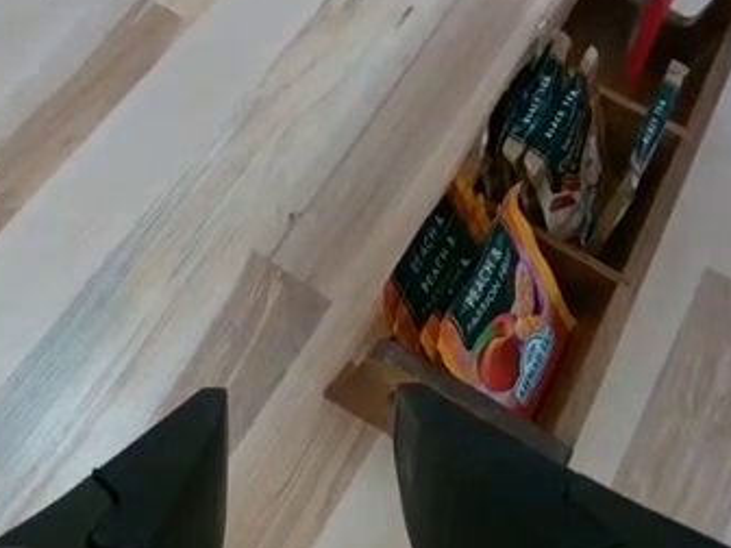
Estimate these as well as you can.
Operator: What distance separates the spot at pixel (466, 290) from the camera? Give it in cm. A rough figure will do.
Robot: 23
Operator: In terms of distance from the camera, does the spot at pixel (540, 72) exceed the spot at pixel (503, 522)? (yes/no)
Robot: Yes.
Operator: What depth does the camera see the spot at pixel (510, 533) at? Give it in cm. A rough figure will do.
Robot: 7
Operator: The spot at pixel (133, 466) closer than 3 cm to the lens? (yes/no)
Robot: No.
Operator: Going by depth from the camera, is the spot at pixel (386, 299) the nearer one relative to the spot at pixel (599, 170)? (yes/no)
Robot: Yes.
Operator: I need the actual distance from the spot at pixel (540, 72) to the spot at pixel (466, 290), not the on-screen one. Give it in cm. A rough figure will do.
Robot: 10
